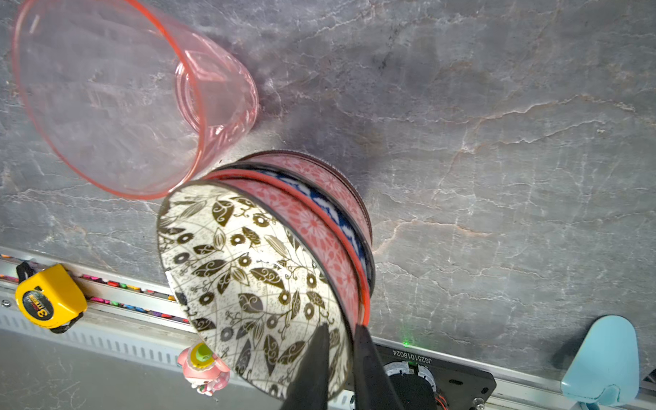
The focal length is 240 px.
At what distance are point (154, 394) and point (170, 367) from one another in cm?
7.1

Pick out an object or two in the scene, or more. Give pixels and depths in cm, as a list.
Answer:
- red floral-sided bowl (319,221): 10.2 cm

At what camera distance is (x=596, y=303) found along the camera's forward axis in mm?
220

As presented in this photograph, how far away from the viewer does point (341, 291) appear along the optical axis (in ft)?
0.30

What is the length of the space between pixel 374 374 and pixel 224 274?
116 millimetres

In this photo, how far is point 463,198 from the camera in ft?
0.65

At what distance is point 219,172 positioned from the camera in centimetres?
11.8

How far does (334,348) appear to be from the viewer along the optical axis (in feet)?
0.35

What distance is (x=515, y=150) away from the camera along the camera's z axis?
0.18 metres

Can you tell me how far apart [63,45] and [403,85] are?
18.4cm

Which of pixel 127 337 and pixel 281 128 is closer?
pixel 281 128

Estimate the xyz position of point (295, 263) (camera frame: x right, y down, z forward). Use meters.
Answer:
(-0.021, 0.036, 0.164)

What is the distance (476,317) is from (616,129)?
0.607 feet

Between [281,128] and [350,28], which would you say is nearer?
[350,28]

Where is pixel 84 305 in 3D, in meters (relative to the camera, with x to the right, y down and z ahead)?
(-0.274, 0.106, 0.293)

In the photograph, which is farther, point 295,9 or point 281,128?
point 281,128

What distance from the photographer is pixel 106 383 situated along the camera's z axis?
0.36 m

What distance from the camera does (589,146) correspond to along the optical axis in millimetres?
171
